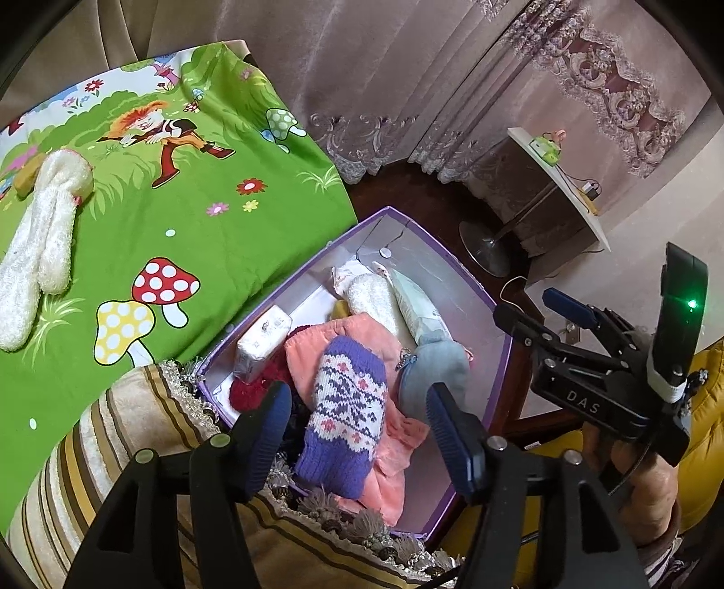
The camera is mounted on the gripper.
- camera-to-purple box @ [486, 315] distance: 14 inches
- camera-to-green cartoon cloth @ [190, 218] distance: 9 inches
- camera-to-pink garment @ [398, 431] distance: 10 inches
- camera-to-tissue pack @ [263, 345] distance: 9 inches
